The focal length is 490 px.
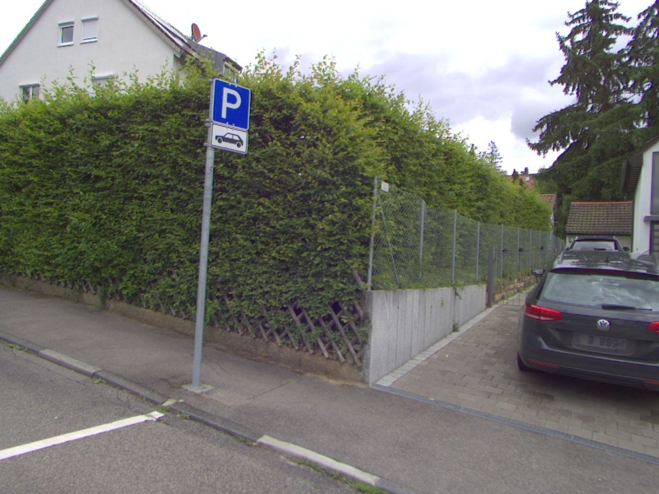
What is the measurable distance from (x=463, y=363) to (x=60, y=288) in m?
6.76

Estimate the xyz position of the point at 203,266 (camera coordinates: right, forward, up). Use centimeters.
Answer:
(-168, 648, -25)

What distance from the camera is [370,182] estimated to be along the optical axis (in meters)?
5.81

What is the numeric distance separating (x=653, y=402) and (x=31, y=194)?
953 centimetres

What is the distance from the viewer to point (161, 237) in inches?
271

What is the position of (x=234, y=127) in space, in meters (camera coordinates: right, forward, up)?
(-0.95, 4.92, 1.15)

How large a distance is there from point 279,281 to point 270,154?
58.5 inches

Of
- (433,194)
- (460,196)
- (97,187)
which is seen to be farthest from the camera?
(460,196)

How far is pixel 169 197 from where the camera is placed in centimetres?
677

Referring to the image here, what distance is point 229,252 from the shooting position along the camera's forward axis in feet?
20.6

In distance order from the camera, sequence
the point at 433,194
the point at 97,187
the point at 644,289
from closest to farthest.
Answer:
1. the point at 644,289
2. the point at 97,187
3. the point at 433,194

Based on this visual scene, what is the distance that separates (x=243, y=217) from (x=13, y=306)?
429cm

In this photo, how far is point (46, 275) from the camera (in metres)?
8.54

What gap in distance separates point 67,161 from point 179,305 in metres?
3.12

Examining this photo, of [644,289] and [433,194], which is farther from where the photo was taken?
[433,194]

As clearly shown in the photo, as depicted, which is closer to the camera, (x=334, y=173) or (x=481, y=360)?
(x=334, y=173)

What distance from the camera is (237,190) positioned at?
6.25 m

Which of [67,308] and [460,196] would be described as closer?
[67,308]

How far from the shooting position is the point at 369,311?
5.49m

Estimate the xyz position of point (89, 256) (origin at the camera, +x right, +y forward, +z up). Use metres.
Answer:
(-3.68, 7.43, -0.14)

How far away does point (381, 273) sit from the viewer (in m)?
6.08

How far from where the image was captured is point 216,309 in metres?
6.37

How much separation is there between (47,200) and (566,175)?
33704 mm
